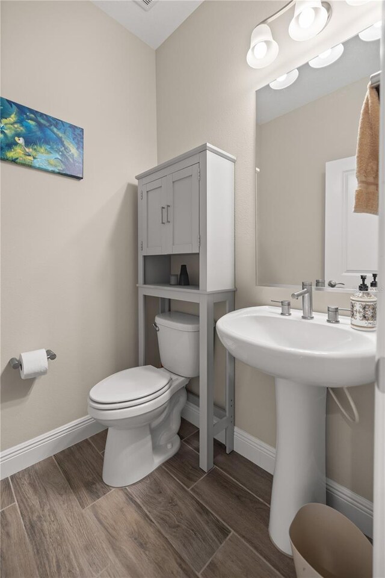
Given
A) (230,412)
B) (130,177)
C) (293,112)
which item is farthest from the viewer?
(130,177)

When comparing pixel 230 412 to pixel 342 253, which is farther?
pixel 230 412

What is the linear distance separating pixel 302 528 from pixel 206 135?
6.47ft

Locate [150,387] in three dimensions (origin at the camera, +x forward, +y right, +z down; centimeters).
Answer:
(140, -22, 51)

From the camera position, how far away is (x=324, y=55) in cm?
116

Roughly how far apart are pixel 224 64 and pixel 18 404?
87.3 inches

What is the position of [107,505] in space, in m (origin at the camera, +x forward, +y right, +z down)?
(1.22, -0.39, 0.98)

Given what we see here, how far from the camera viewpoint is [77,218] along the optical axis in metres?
1.64

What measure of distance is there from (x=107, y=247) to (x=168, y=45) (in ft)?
4.98

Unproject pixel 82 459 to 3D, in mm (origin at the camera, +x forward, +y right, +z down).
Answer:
(1519, -623, 962)

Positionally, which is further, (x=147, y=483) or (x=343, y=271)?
(x=147, y=483)

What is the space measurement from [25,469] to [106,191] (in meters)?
1.67

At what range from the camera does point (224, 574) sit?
952 mm

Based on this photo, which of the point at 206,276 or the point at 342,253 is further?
the point at 206,276

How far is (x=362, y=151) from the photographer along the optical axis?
2.88 ft

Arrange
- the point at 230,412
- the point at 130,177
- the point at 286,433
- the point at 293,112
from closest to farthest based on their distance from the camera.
the point at 286,433
the point at 293,112
the point at 230,412
the point at 130,177

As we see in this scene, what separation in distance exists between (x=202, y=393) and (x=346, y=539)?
752mm

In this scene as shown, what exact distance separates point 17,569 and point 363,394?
1.45 meters

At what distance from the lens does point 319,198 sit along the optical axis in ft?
3.95

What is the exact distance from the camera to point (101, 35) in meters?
1.71

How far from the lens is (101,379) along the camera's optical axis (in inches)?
70.7

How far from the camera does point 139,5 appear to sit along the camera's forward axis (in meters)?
1.66

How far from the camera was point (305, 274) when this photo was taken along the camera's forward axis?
1.26 m
